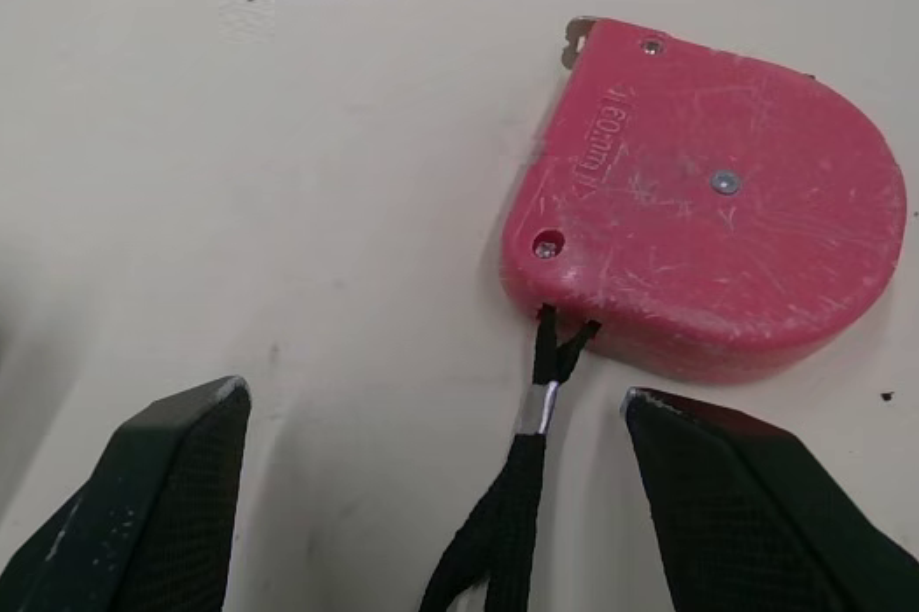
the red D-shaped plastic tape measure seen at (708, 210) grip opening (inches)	2.2
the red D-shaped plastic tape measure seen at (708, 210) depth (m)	0.107
